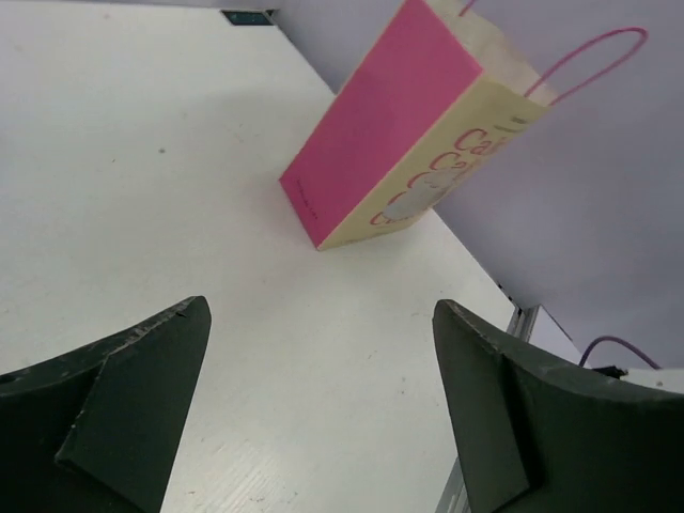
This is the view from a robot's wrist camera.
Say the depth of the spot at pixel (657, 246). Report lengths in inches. Around 25.6 inches.
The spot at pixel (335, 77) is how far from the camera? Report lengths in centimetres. Around 79.6 centimetres.
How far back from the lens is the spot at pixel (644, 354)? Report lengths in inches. Around 28.6 inches.
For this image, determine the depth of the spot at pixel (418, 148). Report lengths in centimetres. Around 40.0 centimetres.
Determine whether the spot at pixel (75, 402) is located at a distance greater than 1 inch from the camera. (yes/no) Yes.
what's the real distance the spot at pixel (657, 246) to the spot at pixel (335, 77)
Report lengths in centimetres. Around 61.9 centimetres.
